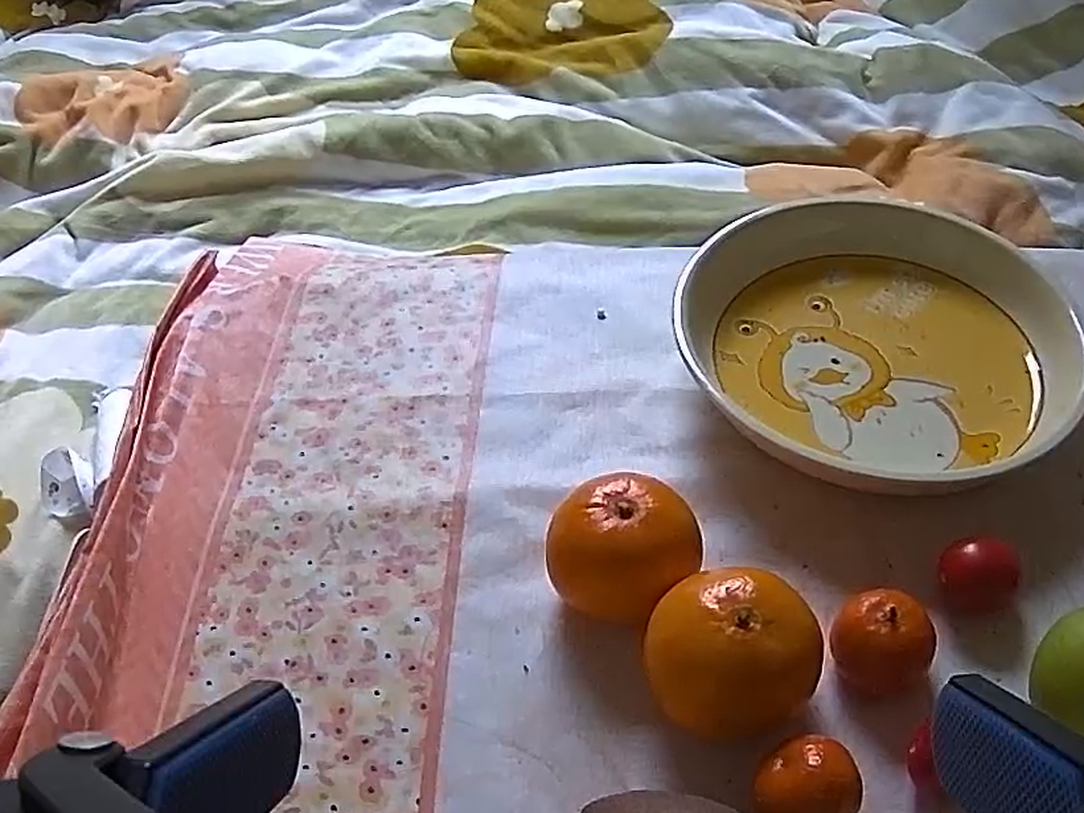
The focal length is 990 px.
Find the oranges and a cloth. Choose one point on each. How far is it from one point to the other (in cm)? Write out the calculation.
Oranges: at (734, 651), depth ≈ 31.4 cm
Cloth: at (579, 393), depth ≈ 45.9 cm
Gap in the image plane ≈ 10.9 cm
Depth gap = 45.9 − 31.4 = 14.5 cm
Distance = √(gap in the image plane² + depth gap²) = √(10.9² + 14.5²) = 18.1 cm
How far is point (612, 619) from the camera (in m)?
0.361
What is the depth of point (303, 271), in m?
0.541
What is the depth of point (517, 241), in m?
0.847
